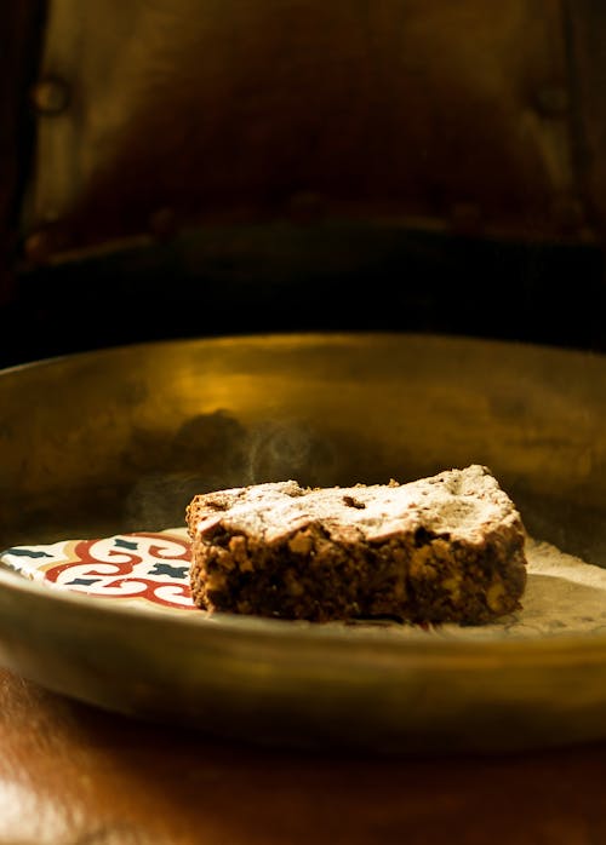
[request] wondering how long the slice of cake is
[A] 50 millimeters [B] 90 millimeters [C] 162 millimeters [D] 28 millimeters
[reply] [B]
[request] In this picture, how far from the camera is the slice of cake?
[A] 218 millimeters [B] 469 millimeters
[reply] [B]
